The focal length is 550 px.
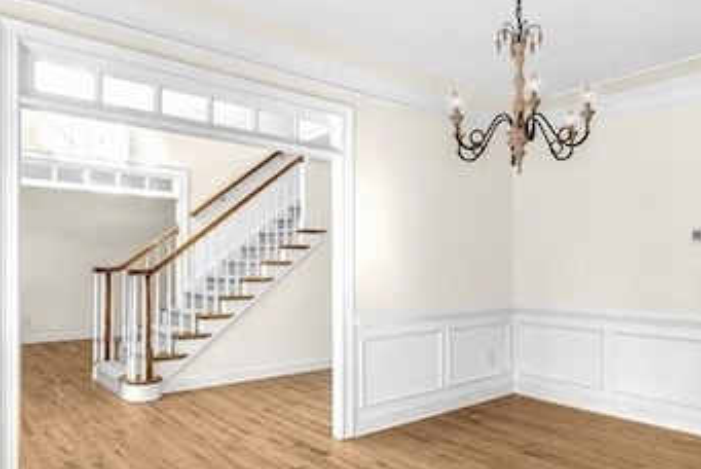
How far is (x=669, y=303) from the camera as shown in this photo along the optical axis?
4.22 meters

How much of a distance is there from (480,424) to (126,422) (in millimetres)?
3024

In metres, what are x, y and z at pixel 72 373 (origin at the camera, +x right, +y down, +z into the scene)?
(-3.27, 1.70, 7.34)

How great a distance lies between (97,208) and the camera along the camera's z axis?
10.7 meters

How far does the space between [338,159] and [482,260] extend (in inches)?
72.2

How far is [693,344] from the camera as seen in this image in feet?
13.2

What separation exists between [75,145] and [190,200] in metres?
1.64

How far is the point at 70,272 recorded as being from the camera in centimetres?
1048

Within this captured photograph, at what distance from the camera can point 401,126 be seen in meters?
4.77

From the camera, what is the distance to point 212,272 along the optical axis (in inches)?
281

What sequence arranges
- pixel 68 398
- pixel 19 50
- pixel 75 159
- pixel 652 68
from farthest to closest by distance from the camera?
pixel 75 159 > pixel 68 398 > pixel 652 68 > pixel 19 50

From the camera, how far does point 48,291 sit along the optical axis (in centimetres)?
1027

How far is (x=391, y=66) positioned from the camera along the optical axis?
4353 mm

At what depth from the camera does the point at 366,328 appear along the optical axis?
177 inches

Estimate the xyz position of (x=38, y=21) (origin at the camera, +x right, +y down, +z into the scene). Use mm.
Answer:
(-1579, -1102, 3252)

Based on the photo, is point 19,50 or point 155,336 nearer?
point 19,50

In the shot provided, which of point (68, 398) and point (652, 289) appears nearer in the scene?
point (652, 289)

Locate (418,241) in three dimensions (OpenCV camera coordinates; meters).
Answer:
(0.63, 0.07, 4.86)

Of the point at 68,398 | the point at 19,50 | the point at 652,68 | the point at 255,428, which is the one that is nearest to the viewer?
the point at 19,50

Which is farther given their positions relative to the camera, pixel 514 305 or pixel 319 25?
pixel 514 305

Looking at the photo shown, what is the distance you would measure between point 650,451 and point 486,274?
219 cm

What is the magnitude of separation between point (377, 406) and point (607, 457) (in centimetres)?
183

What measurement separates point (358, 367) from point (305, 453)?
29.6 inches
